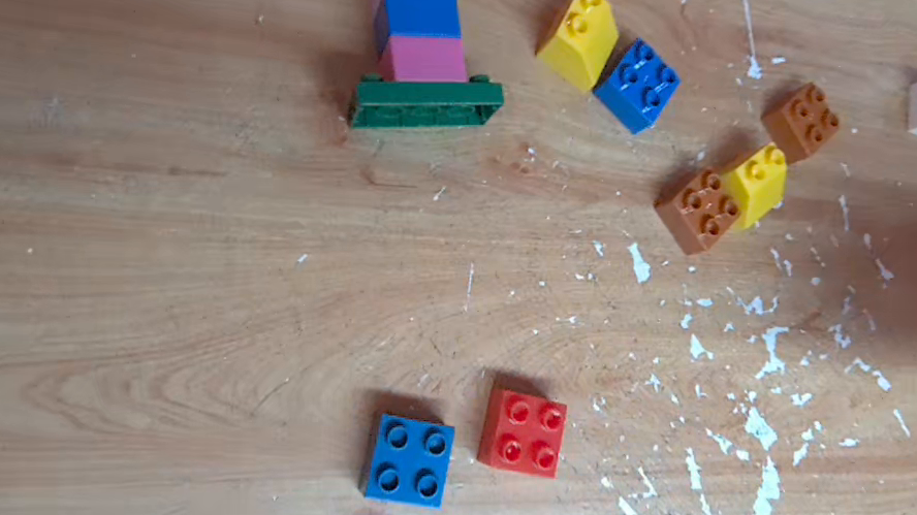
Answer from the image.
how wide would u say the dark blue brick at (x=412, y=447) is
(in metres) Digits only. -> 0.031
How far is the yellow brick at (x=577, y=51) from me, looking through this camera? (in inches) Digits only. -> 13.2
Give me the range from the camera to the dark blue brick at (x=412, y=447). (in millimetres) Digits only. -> 286
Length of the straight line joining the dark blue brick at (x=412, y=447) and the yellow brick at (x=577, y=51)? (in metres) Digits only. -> 0.188
